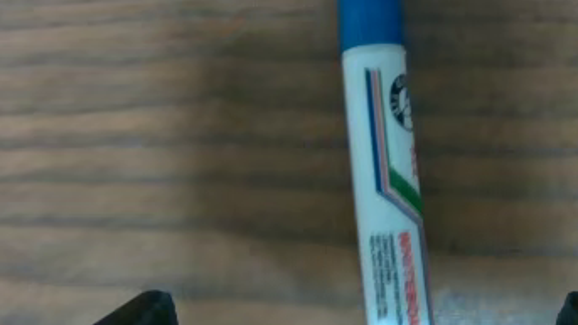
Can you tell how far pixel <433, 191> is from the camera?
Around 132 mm.
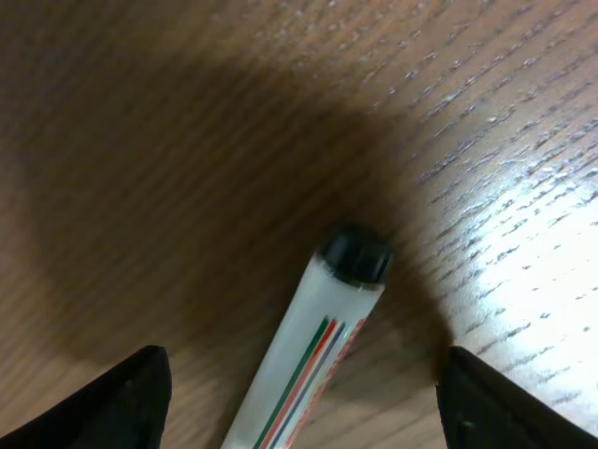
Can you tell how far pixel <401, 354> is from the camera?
Around 96 mm.
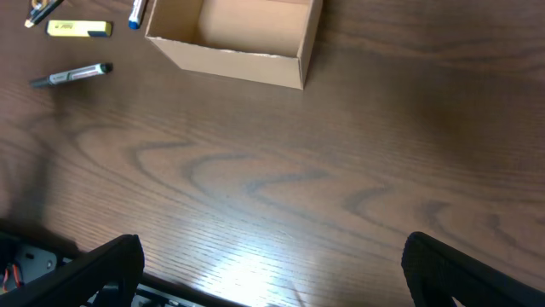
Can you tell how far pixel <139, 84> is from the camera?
Around 433 mm.
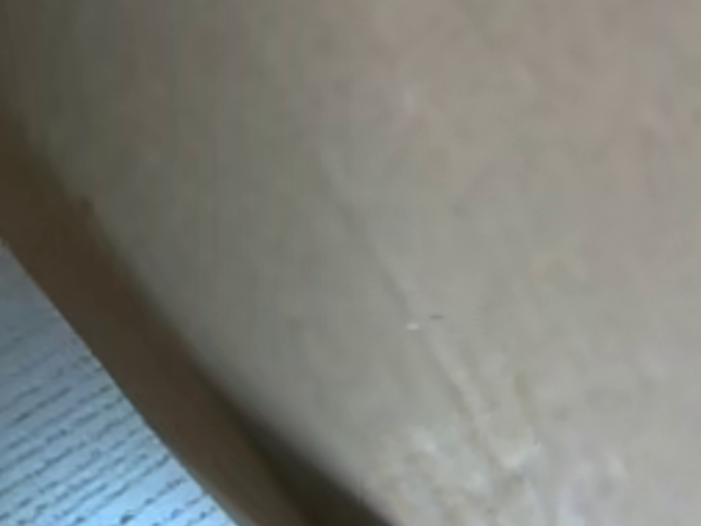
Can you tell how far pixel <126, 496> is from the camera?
Around 184 mm.
